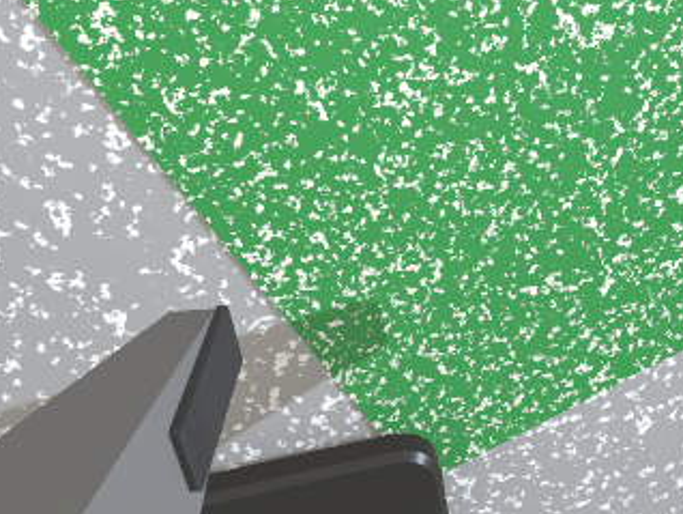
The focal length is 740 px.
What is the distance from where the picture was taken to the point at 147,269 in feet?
0.463

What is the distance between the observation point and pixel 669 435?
0.577 feet

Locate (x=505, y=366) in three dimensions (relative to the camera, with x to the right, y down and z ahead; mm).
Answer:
(36, 23, 159)

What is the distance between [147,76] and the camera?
120 millimetres

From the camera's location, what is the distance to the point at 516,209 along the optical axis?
138mm

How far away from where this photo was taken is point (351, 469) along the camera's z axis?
16.1 cm

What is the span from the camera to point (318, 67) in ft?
0.397

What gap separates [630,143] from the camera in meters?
0.132

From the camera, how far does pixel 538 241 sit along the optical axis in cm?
14.2

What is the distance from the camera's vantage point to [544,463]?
177mm
